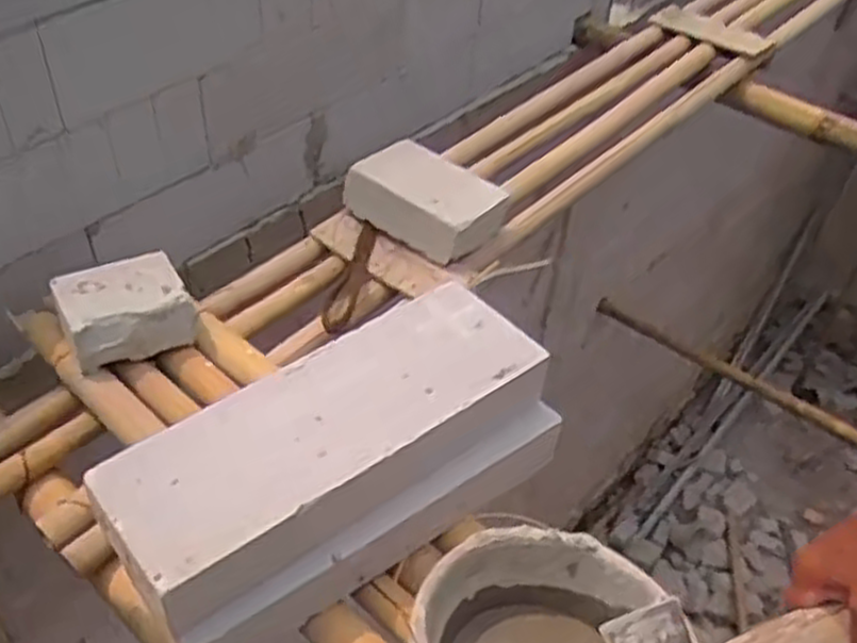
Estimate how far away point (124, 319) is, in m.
1.361
